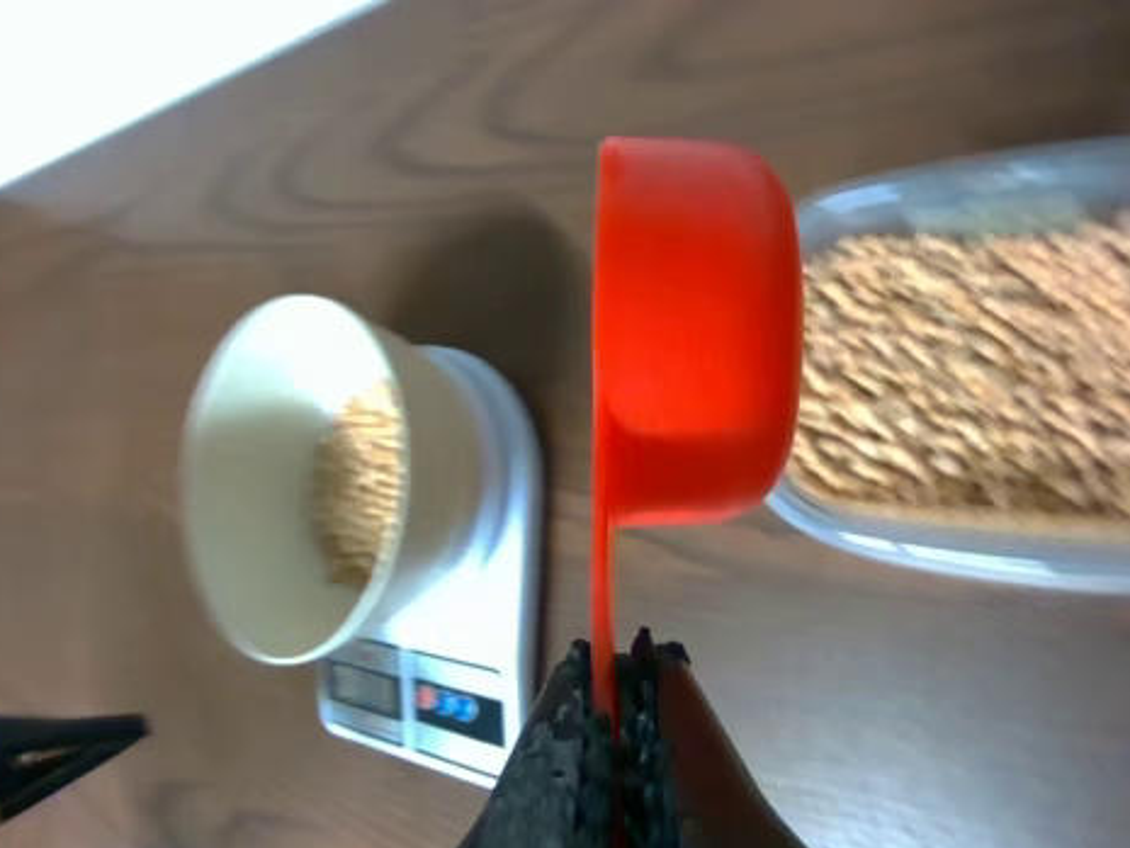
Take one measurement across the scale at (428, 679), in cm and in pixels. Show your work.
Actual size ≈ 20.7 cm
Opposite edges: (400, 756), (518, 398)
Size in pixels = √((518 − 400)² + (756 − 398)²) = 377 px
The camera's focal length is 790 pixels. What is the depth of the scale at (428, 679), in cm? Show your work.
Depth = focal length × actual size ÷ size in pixels = 790 × 20.7 ÷ 377 = 43.4 cm
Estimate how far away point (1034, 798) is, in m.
0.268
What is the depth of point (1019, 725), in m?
0.273
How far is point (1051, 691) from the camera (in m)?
0.268
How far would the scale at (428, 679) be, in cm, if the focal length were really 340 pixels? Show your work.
Depth = focal length × actual size ÷ size in pixels = 340 × 20.7 ÷ 377 = 18.7 cm
